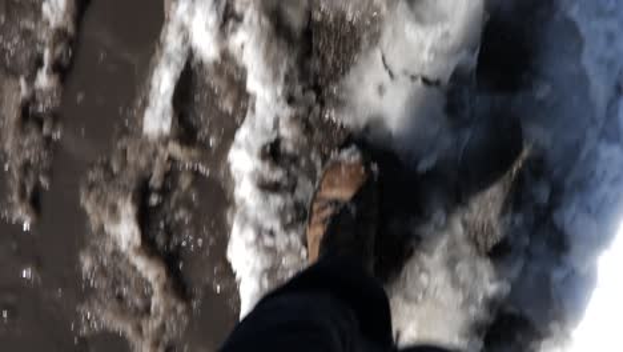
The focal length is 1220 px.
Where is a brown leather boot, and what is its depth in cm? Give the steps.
Position in the image: (345, 210)
Endpoints: (338, 255), (353, 147)
Apparent size = sqrt((353 - 338)**2 + (255 - 147)**2) = 109 px
Real size ~ 20.0 cm
Depth = focal length * real size / apparent size = 1220 * 20.0 / 109 = 223.9 cm
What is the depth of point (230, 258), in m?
2.382
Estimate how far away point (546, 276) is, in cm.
223.1
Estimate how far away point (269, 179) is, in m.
2.335
